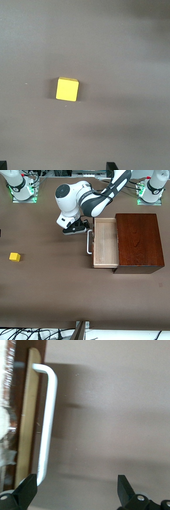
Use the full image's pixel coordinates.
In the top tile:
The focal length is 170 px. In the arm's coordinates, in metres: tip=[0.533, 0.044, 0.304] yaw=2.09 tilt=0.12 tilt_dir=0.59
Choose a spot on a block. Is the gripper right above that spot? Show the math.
Block: at (67, 89)
Spot straight below the gripper: (63, 100)
Error right in the image ≈ 0.013 m
Error up in the image ≈ 0.037 m
Image right, in the arm's axes = (cos(yaw), sin(yaw)) = (cos(2.09), sin(2.09)) = (-0.496, 0.868)
Image up, in the arm's axes = (-sin(yaw), cos(yaw)) = (-0.868, -0.496)
Move = error right * image right + error up * image up = 0.013 * (-0.496, 0.868) + 0.037 * (-0.868, -0.496) = (-0.039, -0.007) m
Target = tip + move = (0.533, 0.044) + (-0.039, -0.007) = (0.494, 0.037) m
Length of the move = sqrt((-0.039)^2 + (-0.007)^2) = 0.040 m
Lined up (within 0.02 m)? 0.040 >= 0.02, so no
